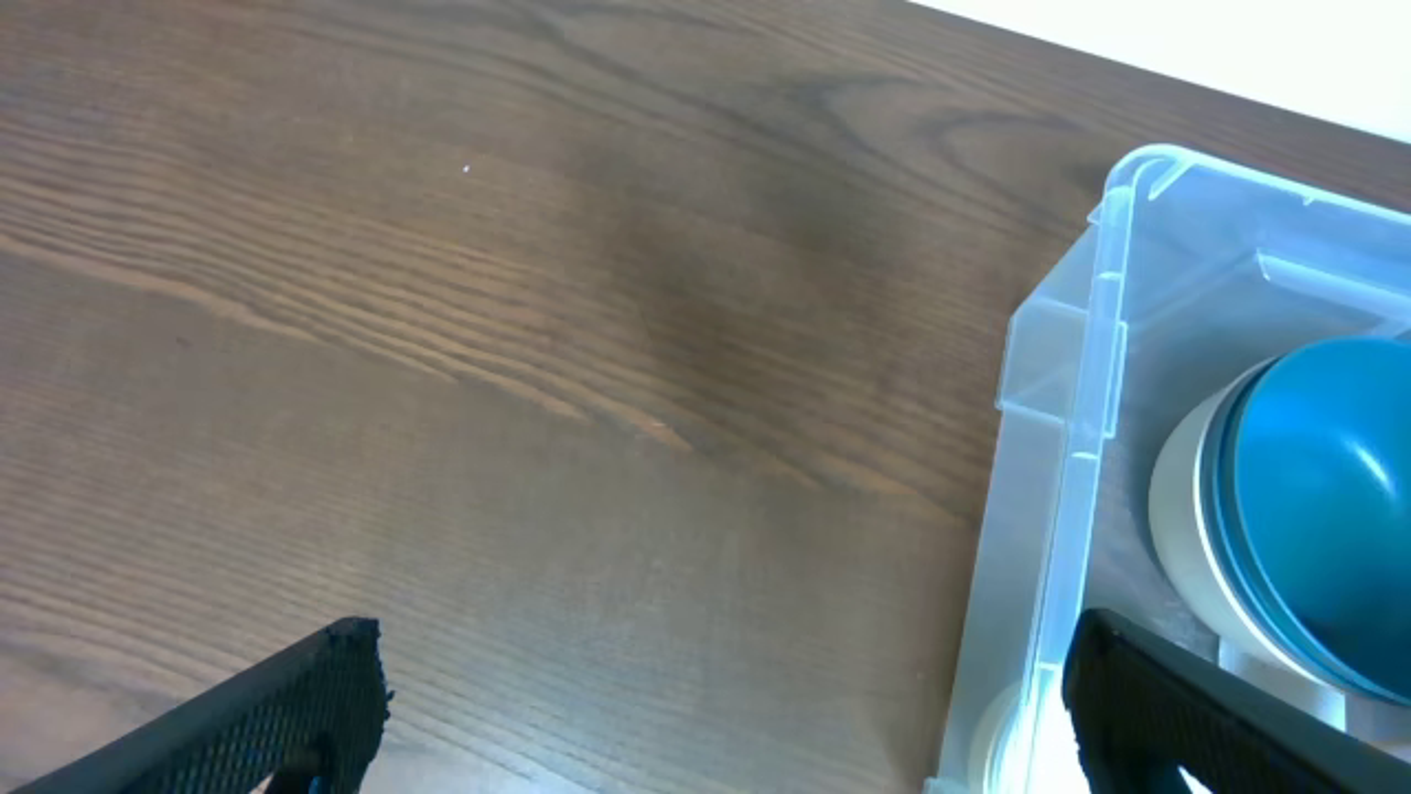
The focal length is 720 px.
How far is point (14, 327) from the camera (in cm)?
38.5
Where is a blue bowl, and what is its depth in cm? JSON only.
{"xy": [1310, 488], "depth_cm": 38.0}
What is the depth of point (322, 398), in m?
0.39
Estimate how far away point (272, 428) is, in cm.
38.2
